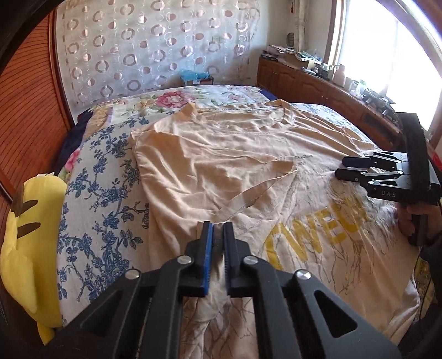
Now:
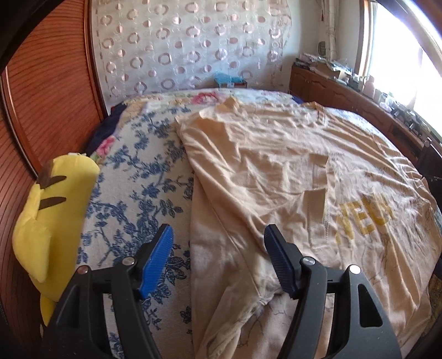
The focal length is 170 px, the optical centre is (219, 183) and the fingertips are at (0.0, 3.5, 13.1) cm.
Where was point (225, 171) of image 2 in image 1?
[178, 193]
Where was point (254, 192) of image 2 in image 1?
[211, 215]
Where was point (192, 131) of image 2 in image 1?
[146, 149]
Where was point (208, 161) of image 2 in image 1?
[160, 185]
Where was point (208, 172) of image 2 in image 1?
[158, 198]
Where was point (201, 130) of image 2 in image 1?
[155, 147]
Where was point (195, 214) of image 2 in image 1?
[152, 245]
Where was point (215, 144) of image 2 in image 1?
[169, 163]
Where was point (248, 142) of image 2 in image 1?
[205, 155]
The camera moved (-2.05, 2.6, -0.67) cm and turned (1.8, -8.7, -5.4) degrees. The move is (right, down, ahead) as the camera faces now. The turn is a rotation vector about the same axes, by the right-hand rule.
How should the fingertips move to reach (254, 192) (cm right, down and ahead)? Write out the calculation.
Match in image 1: (211, 215)
Lens distortion: small
Without the rotation = (211, 215) rotated by (-1.8, 8.7, 5.4) degrees = (234, 221)
Parallax in y = 221 - 192 = 29 px
Pixels from centre = 221 - 183 = 38 px
Depth = (focal length × move down - pixels from centre × move ahead) / parallax = (170 × 2.6 - 38 × (-0.67)) / 29 = (442 - (-25.46)) / 29 = 467.46 / 29 = 16.1 cm
Right of the camera = (x - centre x) × depth / focal length = (254 - 219) × 16.1 / 170 = 3.3 cm
Down from the camera = (y - centre y) × depth / focal length = (192 - 183) × 16.1 / 170 = 0.9 cm
From the fingertips = (right, down, depth) - fingertips = (3.3, 0.9, 16.1) - (0.0, 3.5, 13.1) = (3.3, -2.6, 3.0) cm
Would closing now pinch that exact spot? no
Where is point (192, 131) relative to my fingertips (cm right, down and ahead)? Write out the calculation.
Match in image 1: (146, 149)
Lens distortion: small
Without the rotation = (146, 149) rotated by (-1.8, 8.7, 5.4) degrees = (178, 151)
Parallax in y = 151 - 131 = 20 px
Pixels from centre = 151 - 183 = -32 px
Depth = (focal length × move down - pixels from centre × move ahead) / parallax = (170 × 2.6 - (-32) × (-0.67)) / 20 = (442 - 21.44) / 20 = 420.56 / 20 = 21.0 cm
Right of the camera ≈ -3.5 cm
Down from the camera ≈ -6.7 cm
From the fingertips = (right, down, depth) - fingertips = (-3.5, -6.7, 21.0) - (0.0, 3.5, 13.1) = (-3.5, -10.2, 7.9) cm
Would closing now pinch that exact spot? no
